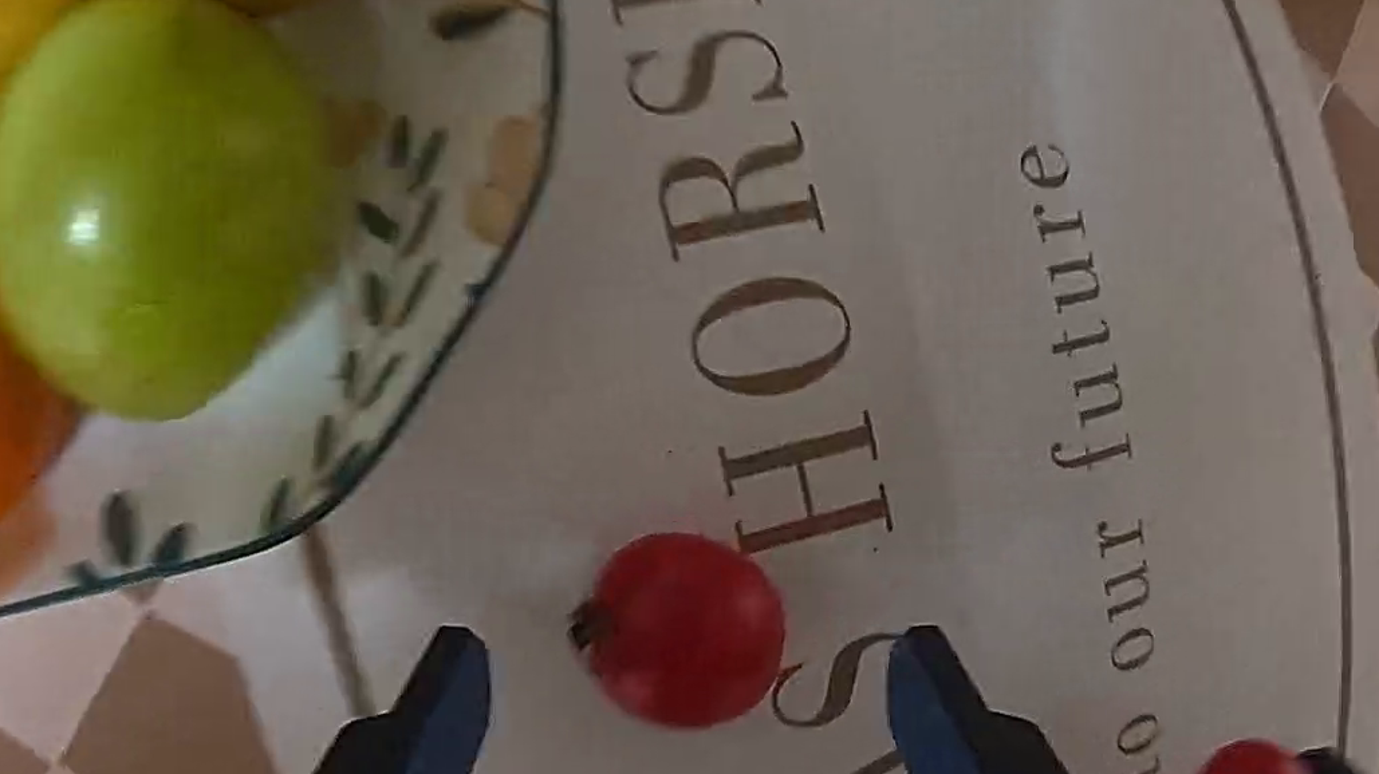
Prompt: Find the true width of the dark reddish-brown round fruit at 681,624. Measure in centimetres. Number only.
Response: 3.2

Prompt: What is the depth value of the dark reddish-brown round fruit at 681,624? Measure in centimetres. Number only.
Response: 11.9

